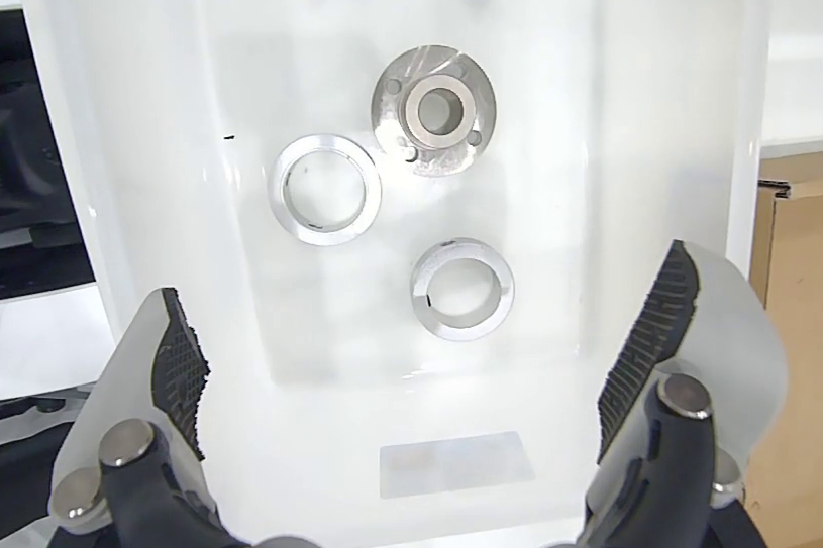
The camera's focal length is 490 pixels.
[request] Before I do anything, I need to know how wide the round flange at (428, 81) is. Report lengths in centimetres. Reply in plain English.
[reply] The physical width of the round flange at (428, 81) comes out to 5.6 cm.
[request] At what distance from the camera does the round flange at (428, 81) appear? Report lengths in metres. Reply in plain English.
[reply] In camera coordinates, the round flange at (428, 81) has a depth of 0.211 m.
